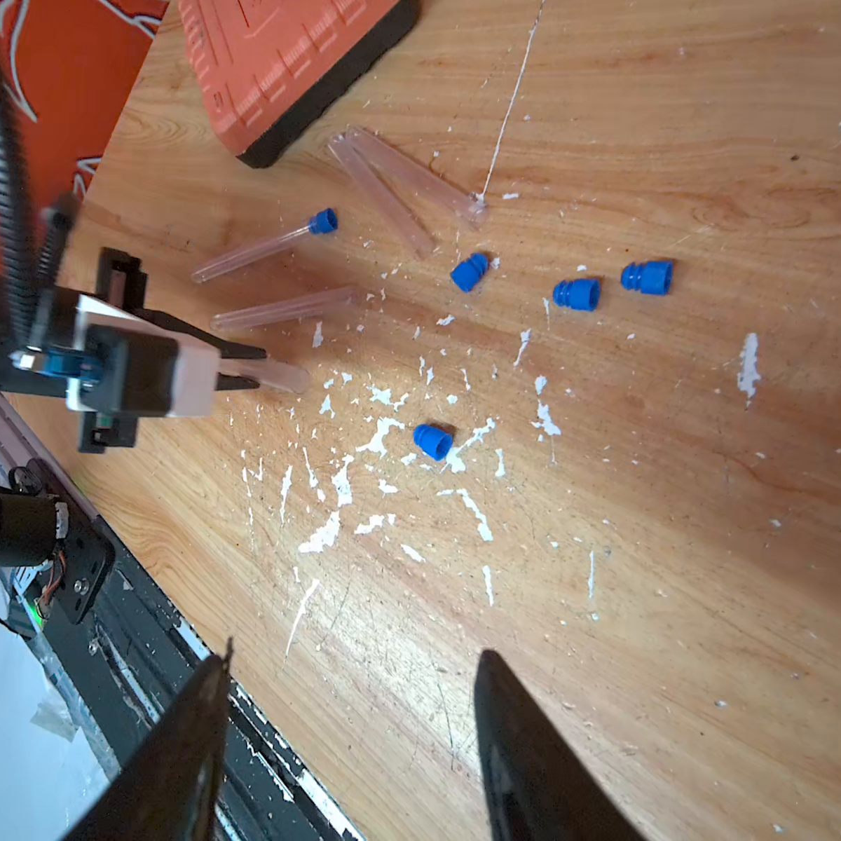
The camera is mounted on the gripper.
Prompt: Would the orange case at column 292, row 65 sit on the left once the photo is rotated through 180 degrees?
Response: no

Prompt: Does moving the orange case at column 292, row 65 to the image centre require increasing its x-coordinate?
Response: yes

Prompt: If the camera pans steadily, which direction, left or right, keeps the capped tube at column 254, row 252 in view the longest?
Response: left

